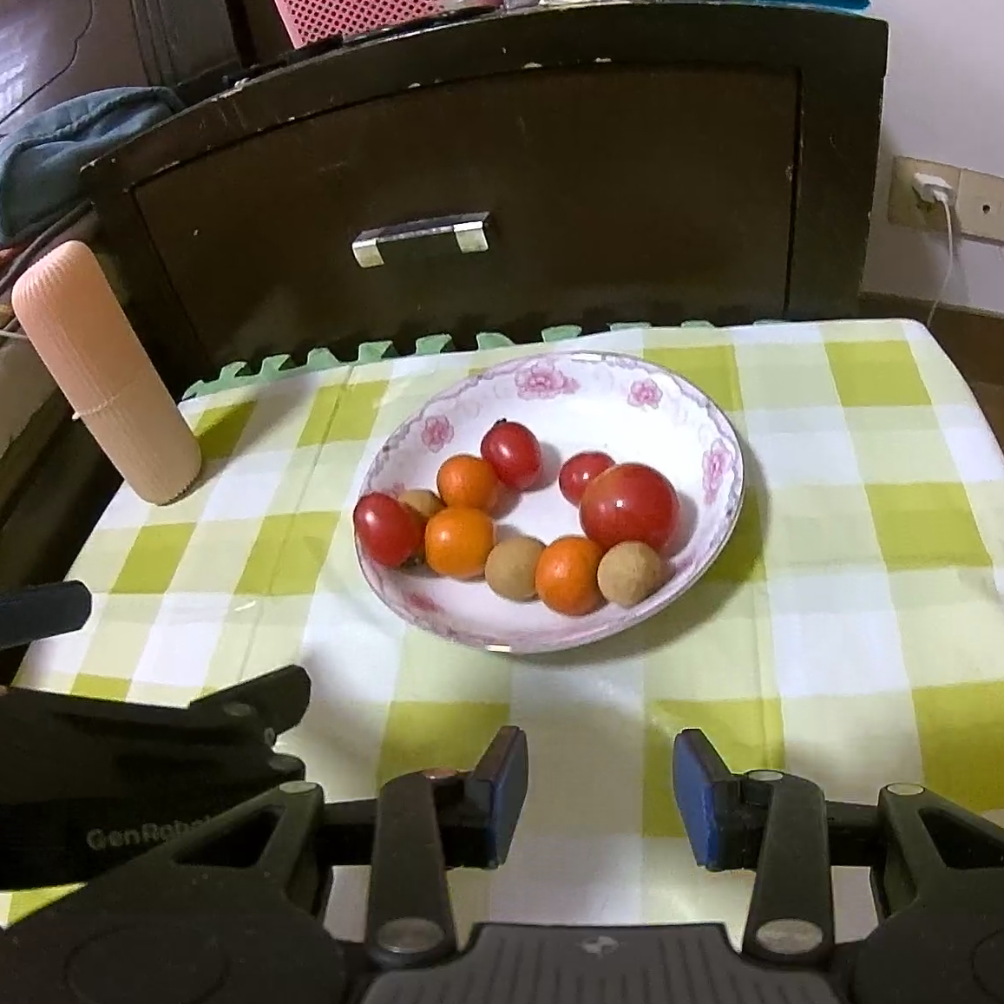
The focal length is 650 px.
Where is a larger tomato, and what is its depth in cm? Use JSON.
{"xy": [628, 502], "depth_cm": 26.6}
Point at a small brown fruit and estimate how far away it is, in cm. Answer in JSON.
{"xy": [628, 573], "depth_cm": 25.4}
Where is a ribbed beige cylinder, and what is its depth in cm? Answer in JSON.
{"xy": [170, 462], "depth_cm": 35.0}
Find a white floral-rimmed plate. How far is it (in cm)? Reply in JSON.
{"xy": [628, 408], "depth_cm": 33.7}
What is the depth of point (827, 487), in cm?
31.0
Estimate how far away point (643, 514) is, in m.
0.265
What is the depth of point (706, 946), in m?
0.056
